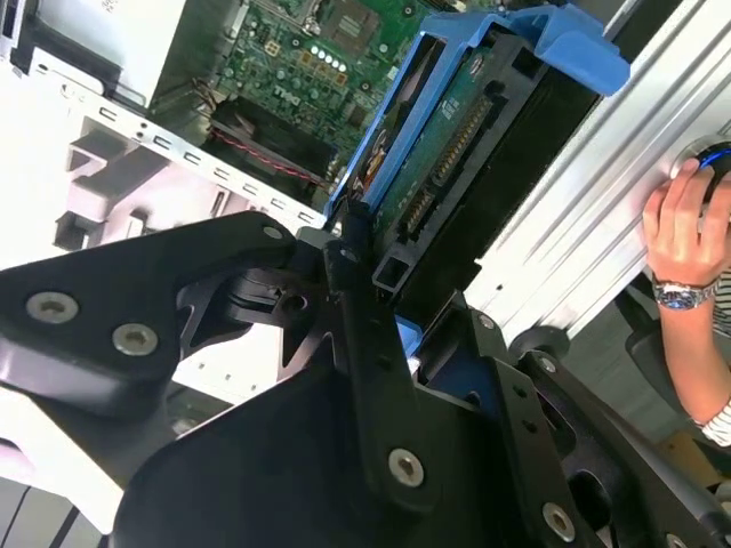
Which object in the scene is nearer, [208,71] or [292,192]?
[292,192]

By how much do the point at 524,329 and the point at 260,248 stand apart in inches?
22.22

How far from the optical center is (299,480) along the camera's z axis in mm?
63

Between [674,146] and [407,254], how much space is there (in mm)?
507

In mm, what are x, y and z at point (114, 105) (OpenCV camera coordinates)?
(-164, -110, 297)

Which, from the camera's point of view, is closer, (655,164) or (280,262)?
(280,262)

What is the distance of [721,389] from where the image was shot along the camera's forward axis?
62.6 centimetres

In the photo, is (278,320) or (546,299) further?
(546,299)

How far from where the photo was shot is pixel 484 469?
0.08 meters

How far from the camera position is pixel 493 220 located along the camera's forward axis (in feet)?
0.38

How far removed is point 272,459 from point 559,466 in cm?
5.0

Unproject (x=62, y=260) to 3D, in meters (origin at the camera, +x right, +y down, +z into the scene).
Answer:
(-0.049, -0.002, 0.073)

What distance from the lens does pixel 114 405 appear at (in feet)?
0.21

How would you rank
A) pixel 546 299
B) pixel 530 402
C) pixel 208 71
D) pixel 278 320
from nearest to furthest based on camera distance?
pixel 530 402
pixel 278 320
pixel 208 71
pixel 546 299

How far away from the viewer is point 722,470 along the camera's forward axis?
1.79 m

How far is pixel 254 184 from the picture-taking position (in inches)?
12.66

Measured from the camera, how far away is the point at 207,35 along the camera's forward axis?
358mm

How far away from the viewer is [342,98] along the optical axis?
442 millimetres

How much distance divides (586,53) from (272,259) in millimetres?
83

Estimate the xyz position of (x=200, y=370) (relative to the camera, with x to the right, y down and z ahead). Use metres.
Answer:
(-0.231, 0.140, 0.642)

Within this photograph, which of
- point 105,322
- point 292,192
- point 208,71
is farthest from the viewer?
point 208,71

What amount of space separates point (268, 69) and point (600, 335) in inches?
66.28

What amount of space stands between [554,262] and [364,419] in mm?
545
